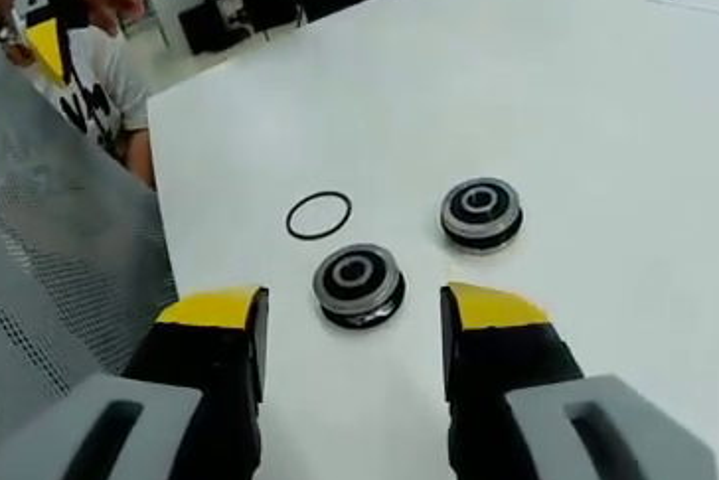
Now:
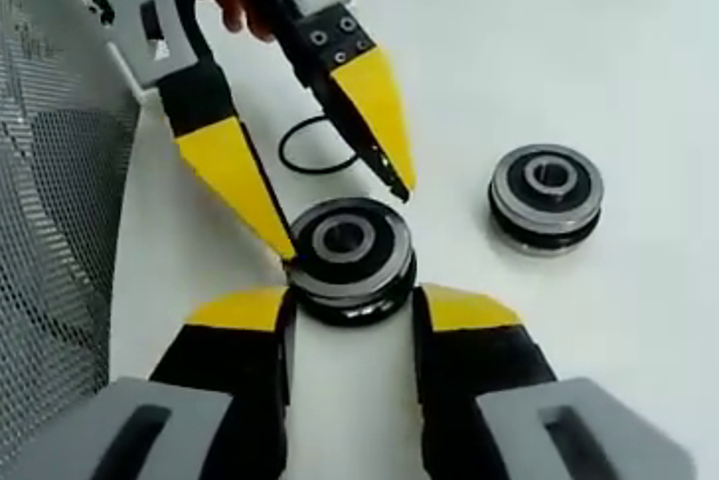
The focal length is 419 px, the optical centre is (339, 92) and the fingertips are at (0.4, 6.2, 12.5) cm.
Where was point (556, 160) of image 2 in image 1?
[482, 189]
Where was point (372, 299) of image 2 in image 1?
[378, 306]
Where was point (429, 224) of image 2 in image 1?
[404, 250]
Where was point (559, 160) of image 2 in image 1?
[485, 188]
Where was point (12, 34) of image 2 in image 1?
[29, 176]
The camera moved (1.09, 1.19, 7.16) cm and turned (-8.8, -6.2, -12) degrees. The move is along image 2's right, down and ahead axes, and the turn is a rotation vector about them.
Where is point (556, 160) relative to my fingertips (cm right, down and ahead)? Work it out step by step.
Same point in image 1: (482, 189)
Lens distortion: too large to triangulate
Depth by eye ≈ 13.3 cm
Right of the camera ≈ 7.7 cm
Down from the camera ≈ 2.4 cm
From the fingertips = (right, down, depth) - fingertips = (7.7, 2.4, 13.3) - (0.4, 6.2, 12.5) = (7.3, -3.8, 0.8) cm
Would closing now pinch that exact spot? no
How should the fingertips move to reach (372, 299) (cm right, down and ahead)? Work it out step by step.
Same point in image 1: (378, 306)
Lens distortion: too large to triangulate
Depth by eye ≈ 11.0 cm
Right of the camera ≈ 1.0 cm
Down from the camera ≈ 6.0 cm
From the fingertips = (right, down, depth) - fingertips = (1.0, 6.0, 11.0) - (0.4, 6.2, 12.5) = (0.6, -0.2, -1.5) cm
Would closing now pinch that exact spot? yes
